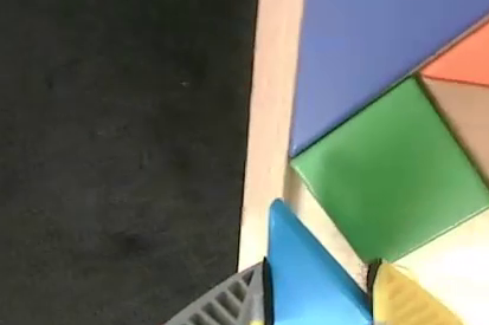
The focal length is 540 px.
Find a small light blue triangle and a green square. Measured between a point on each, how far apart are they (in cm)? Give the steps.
Small light blue triangle: at (304, 301), depth ≈ 12.0 cm
Green square: at (393, 171), depth ≈ 12.7 cm
Gap across the image ≈ 3.6 cm
Depth gap = 12.7 − 12.0 = 0.7 cm
Straight-line distance = √(gap across the image² + depth gap²) = √(3.6² + 0.7²) = 3.7 cm
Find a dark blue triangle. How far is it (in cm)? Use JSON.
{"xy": [381, 19], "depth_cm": 11.9}
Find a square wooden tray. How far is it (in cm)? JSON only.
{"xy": [269, 65], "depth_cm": 12.8}
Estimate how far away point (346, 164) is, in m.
0.13
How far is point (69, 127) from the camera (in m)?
0.15
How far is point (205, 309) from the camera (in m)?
0.11
